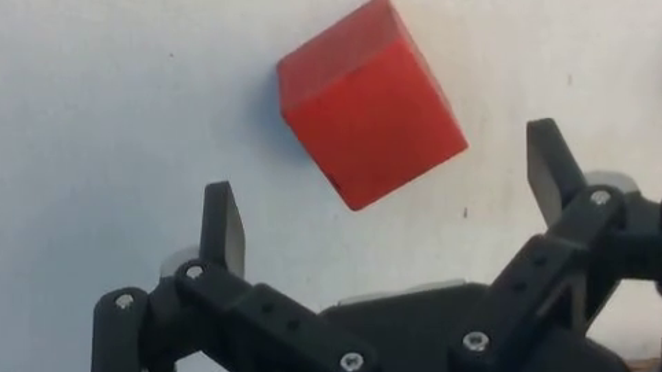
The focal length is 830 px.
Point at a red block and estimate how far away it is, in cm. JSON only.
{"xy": [366, 107], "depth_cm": 28.4}
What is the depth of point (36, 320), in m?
0.402
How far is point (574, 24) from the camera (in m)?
0.321
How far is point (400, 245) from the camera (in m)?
0.379
